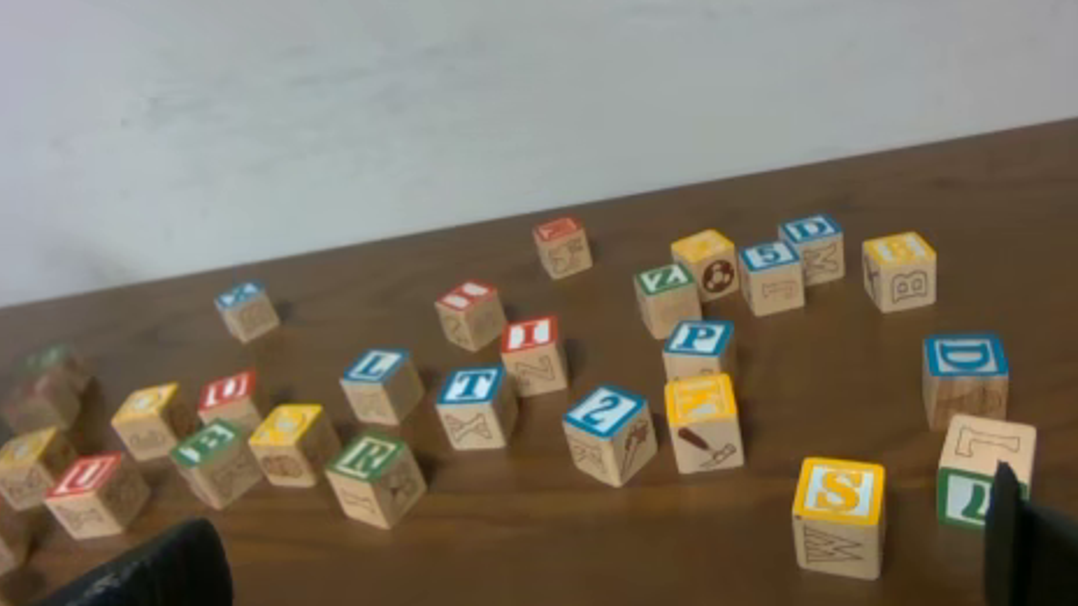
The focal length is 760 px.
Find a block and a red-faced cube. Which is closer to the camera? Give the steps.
Block: at (839, 518), depth: about 26.6 cm
Red-faced cube: at (535, 358), depth: about 40.4 cm
Compare the depths: 26.6 < 40.4
Closer to the camera: block
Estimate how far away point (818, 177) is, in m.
0.58
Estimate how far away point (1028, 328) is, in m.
0.38
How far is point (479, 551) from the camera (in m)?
0.33
